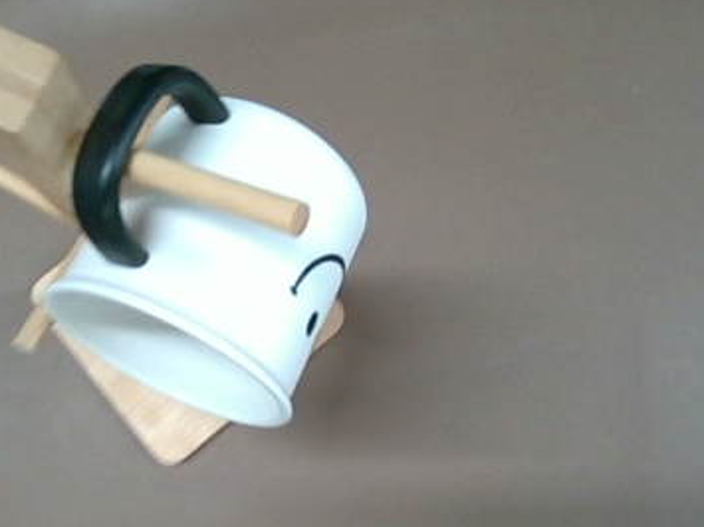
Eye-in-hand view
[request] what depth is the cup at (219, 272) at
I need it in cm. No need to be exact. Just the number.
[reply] 24
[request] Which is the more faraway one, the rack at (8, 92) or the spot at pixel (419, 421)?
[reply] spot at pixel (419, 421)
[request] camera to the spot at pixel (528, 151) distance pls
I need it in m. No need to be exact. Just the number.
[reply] 0.57
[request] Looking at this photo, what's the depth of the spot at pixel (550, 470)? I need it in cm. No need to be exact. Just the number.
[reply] 52
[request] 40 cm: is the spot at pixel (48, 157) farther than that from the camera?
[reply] Nope
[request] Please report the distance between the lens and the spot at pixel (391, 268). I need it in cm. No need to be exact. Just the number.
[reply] 54
